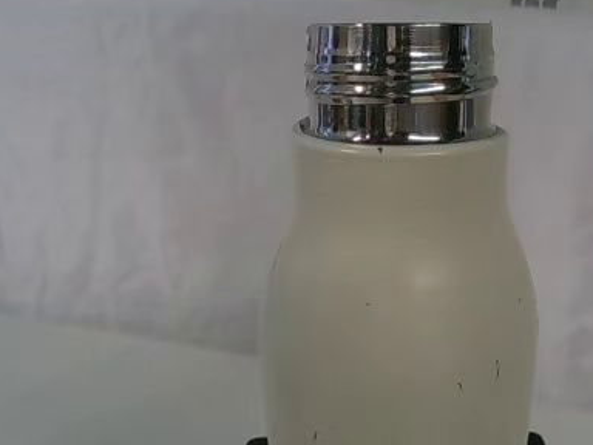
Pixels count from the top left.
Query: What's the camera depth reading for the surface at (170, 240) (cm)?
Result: Around 60.7 centimetres.
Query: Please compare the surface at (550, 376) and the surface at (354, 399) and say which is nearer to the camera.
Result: The surface at (354, 399).
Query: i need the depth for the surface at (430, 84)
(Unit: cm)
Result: Around 11.8 centimetres.
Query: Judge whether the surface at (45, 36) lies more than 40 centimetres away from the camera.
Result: Yes.
